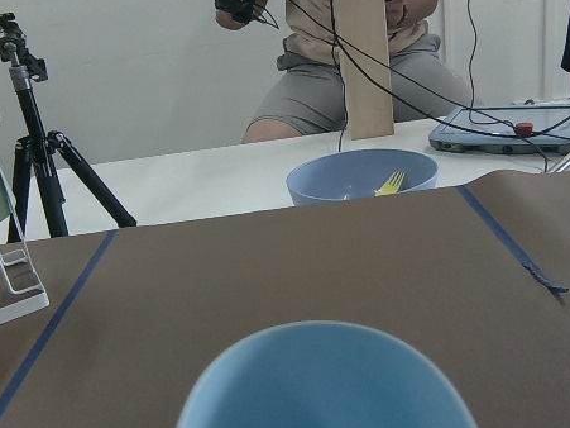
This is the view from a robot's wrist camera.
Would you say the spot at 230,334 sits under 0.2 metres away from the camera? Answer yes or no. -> No.
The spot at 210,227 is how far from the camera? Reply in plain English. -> Looking through the camera, the spot at 210,227 is about 0.649 metres away.
